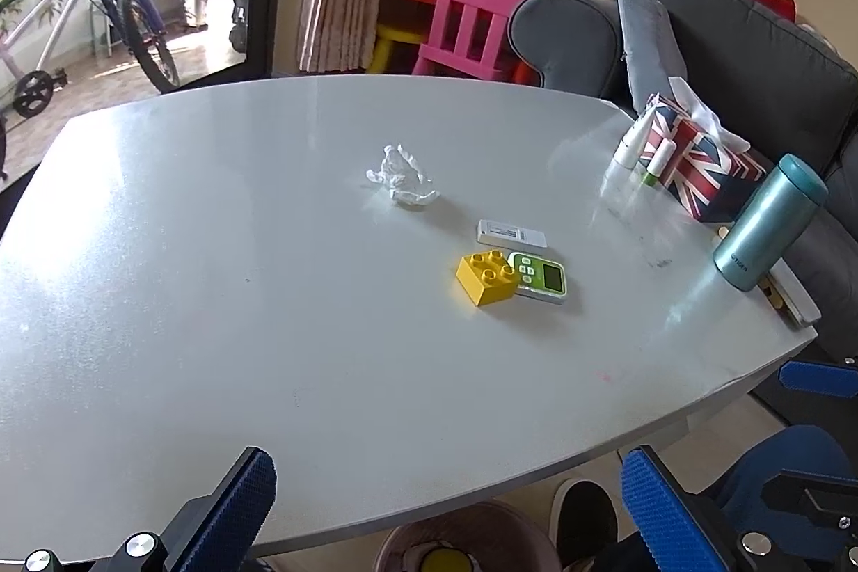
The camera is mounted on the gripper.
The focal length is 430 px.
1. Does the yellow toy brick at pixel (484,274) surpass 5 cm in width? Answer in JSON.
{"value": false}
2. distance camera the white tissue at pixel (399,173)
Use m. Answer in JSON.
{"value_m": 0.326}
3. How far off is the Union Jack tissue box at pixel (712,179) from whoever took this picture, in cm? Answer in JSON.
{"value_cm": 42.3}
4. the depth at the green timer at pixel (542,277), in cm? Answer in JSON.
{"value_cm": 31.6}
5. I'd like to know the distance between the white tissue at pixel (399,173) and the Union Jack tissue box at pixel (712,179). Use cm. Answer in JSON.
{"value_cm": 37.7}
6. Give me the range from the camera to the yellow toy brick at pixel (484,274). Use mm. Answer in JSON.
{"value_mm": 282}
